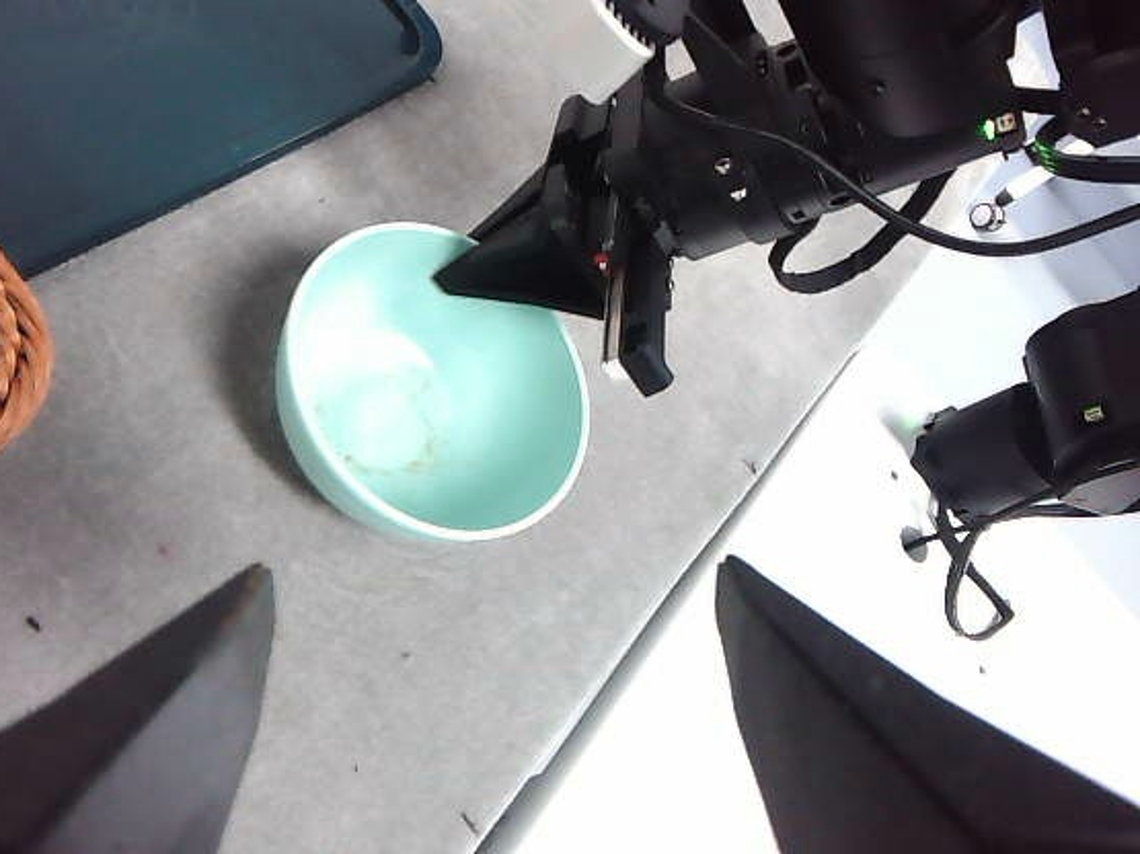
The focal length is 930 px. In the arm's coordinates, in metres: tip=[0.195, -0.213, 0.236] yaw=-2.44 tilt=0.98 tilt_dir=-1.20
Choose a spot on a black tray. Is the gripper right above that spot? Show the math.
Black tray: pixel (93, 35)
Spot straight below the gripper: (203, 783)
Error right in the picture ≈ -0.088 m
Error up in the picture ≈ 0.267 m
Picture right, in the arm's axes = (cos(yaw), sin(yaw)) = (cos(-2.44), sin(-2.44)) = (-0.764, -0.645)
Picture up, in the arm's axes = (-sin(yaw), cos(yaw)) = (0.645, -0.764)
Move = error right * picture right + error up * picture up = -0.088 * (-0.764, -0.645) + 0.267 * (0.645, -0.764) = (0.239, -0.147) m
Goal = tip + move = (0.195, -0.213) + (0.239, -0.147) = (0.434, -0.360) m
Distance to move = sqrt(0.239^2 + (-0.147)^2) = 0.281 m
Lined up (within 0.02 m)? 0.281 >= 0.02, so no
